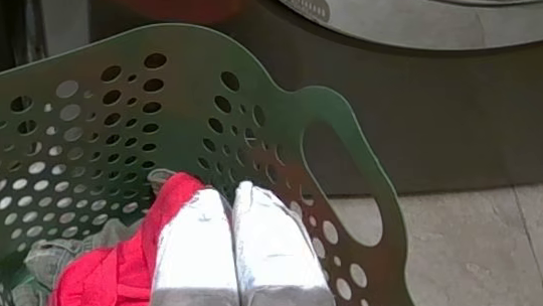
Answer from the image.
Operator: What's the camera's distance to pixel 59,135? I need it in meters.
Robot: 0.571 m.
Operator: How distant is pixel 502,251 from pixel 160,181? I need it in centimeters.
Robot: 48.8 cm.
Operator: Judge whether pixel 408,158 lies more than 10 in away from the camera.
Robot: Yes.
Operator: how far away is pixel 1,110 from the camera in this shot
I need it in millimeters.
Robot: 501 mm.
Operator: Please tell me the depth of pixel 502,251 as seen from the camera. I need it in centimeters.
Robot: 90.6 cm.
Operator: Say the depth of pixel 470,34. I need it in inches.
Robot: 22.4 in.
